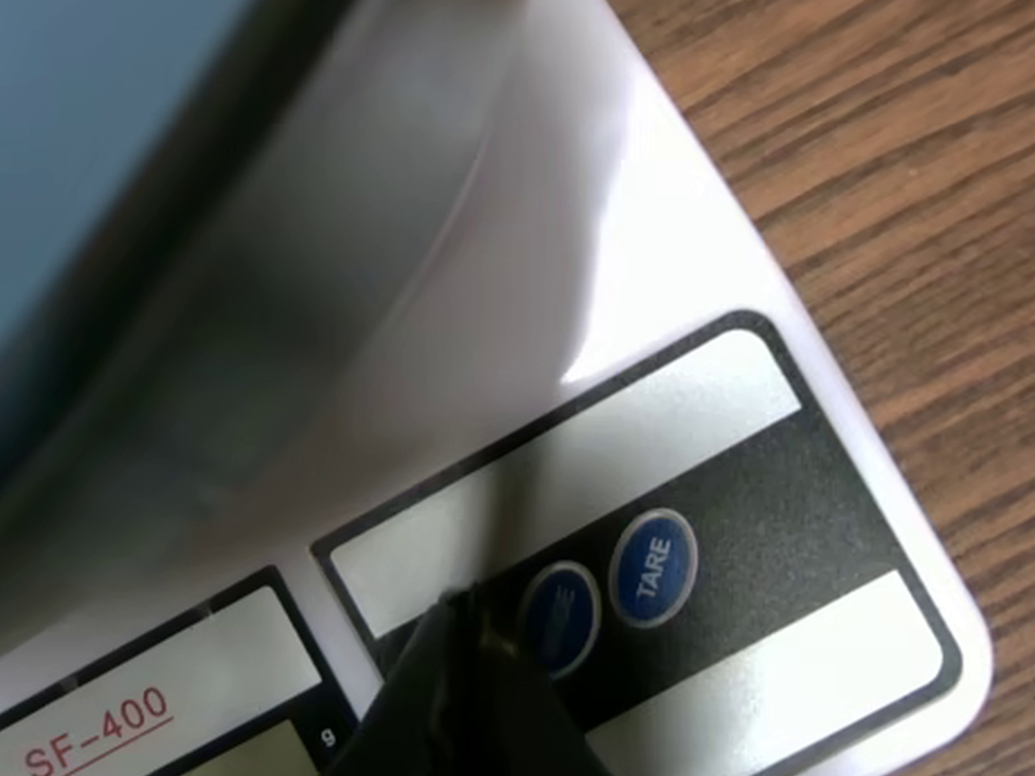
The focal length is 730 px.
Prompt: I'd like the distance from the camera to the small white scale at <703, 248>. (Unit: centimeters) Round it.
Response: Approximately 10 centimeters

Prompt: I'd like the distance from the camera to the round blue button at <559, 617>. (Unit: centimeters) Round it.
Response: Approximately 10 centimeters

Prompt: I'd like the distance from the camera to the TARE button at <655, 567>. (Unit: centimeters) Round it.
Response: Approximately 10 centimeters

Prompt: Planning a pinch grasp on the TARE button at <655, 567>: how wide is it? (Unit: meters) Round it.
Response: Approximately 0.01 meters

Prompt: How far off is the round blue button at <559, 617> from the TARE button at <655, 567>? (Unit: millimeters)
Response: Approximately 14 millimeters

